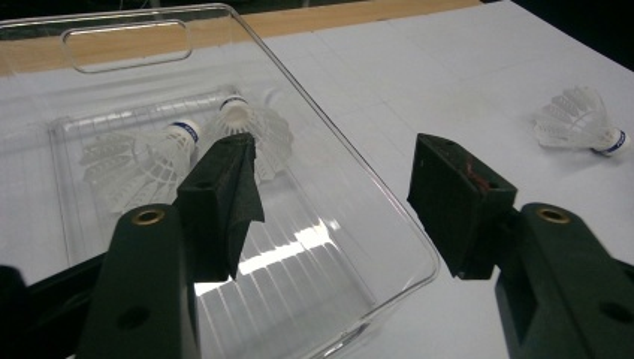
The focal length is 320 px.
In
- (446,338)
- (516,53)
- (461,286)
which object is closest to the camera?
(446,338)

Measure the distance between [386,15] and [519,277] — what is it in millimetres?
514

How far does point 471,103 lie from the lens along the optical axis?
358mm

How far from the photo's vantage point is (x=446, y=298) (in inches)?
8.26

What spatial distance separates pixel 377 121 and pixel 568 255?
0.264 meters

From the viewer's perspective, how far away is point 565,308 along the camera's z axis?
5.2cm

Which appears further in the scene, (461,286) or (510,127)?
(510,127)

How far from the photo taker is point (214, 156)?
93 millimetres

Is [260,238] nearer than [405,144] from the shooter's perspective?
Yes

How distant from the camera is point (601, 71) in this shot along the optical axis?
445 millimetres

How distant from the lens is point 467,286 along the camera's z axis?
217mm

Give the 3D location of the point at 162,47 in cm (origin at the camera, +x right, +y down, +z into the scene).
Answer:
(-16.8, -14.4, 35.2)

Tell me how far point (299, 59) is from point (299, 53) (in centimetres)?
1.2

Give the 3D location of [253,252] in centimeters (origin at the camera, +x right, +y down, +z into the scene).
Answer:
(-4.1, 4.7, 21.0)

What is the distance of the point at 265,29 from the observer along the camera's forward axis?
1.394 ft

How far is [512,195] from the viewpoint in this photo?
0.253 feet

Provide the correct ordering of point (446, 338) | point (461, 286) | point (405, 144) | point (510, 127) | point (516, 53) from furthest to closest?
point (516, 53), point (510, 127), point (405, 144), point (461, 286), point (446, 338)

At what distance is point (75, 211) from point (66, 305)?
0.182m

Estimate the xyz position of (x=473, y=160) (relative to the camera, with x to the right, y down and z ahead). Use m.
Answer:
(0.045, -0.005, 0.092)

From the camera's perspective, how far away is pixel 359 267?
0.215 meters

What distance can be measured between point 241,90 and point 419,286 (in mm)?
248

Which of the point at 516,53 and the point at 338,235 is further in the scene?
the point at 516,53

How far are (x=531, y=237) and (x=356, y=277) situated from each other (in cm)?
15.2
